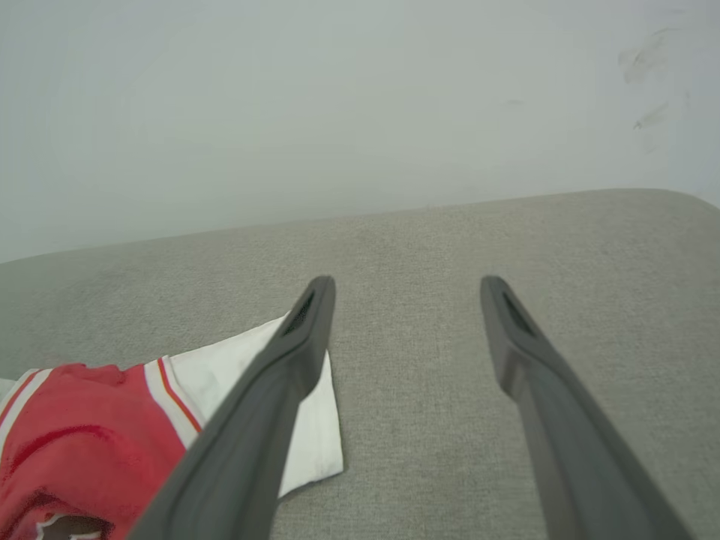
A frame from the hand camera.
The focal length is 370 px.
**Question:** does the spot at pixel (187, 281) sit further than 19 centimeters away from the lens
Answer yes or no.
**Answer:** Yes

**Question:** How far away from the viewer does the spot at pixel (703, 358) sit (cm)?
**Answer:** 22

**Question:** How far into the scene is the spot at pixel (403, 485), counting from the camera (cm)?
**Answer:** 20

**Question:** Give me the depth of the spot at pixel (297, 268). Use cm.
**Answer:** 39

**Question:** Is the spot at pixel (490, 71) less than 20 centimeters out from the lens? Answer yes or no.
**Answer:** No

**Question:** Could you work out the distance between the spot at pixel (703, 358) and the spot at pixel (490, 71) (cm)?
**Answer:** 46

